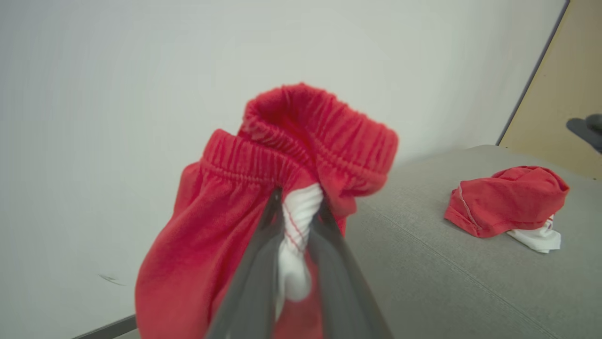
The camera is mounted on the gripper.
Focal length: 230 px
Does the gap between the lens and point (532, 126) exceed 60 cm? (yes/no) yes
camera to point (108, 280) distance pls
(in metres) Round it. 0.43 m
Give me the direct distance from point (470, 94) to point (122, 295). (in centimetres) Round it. 130 cm
